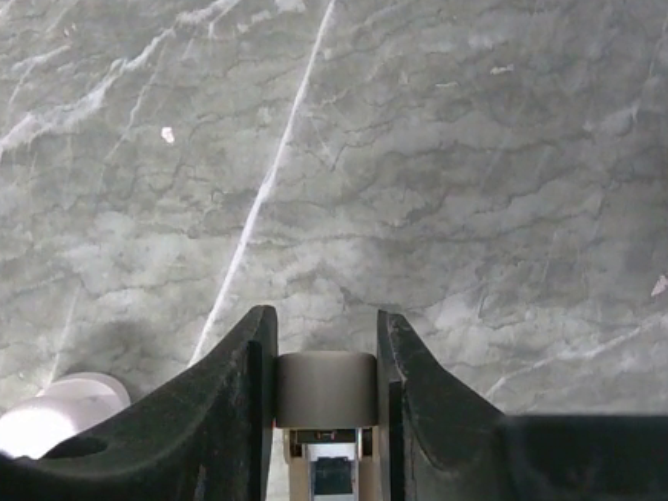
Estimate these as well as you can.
Q: Which of pixel (x=394, y=414) or pixel (x=153, y=11) is the shorter distance from the camera?
A: Pixel (x=394, y=414) sits closer.
Q: Straight-line distance, pixel (x=54, y=391) to pixel (x=492, y=0) in centimeters?
A: It's about 17.5 cm.
Q: What is the distance between the camera and pixel (x=91, y=268) in centimeters?
A: About 21.3 cm from the camera.
Q: Checking: how far is pixel (x=356, y=477) from my camera right now in centimeters?
A: Estimated at 19.1 cm.
Q: What distance separates pixel (x=43, y=34) from the camera in centimeters?
A: Approximately 20.4 cm.
Q: Along the viewing direction, how far away is pixel (x=492, y=0) in centimeters?
A: Pixel (x=492, y=0) sits about 19.7 cm away.
